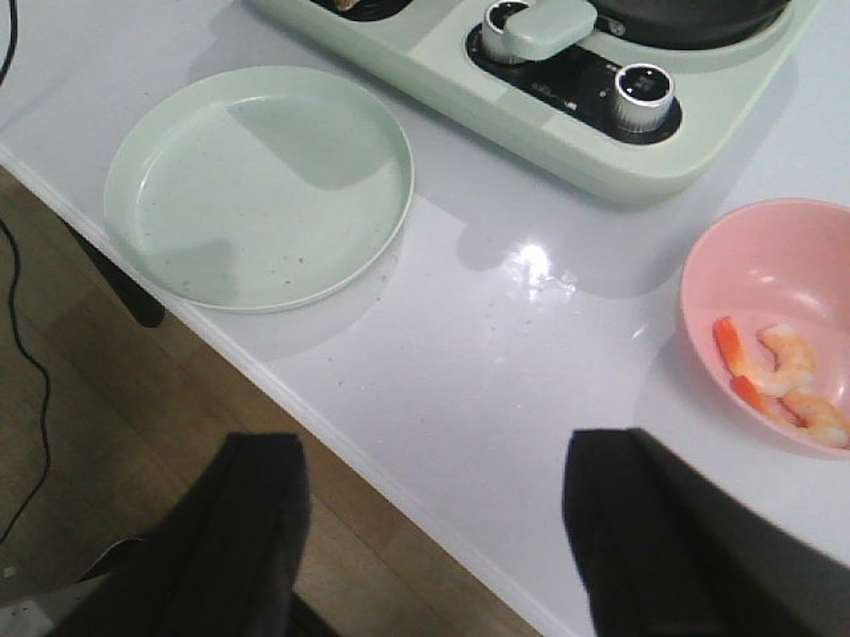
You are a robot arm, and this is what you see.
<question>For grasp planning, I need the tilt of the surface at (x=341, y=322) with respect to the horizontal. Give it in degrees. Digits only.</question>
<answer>0</answer>
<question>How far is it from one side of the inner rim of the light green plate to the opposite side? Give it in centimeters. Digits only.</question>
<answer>17</answer>
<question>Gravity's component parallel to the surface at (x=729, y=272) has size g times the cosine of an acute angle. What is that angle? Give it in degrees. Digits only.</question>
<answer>30</answer>
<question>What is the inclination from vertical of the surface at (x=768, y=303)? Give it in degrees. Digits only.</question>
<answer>63</answer>
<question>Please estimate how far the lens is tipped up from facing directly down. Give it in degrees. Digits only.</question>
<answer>26</answer>
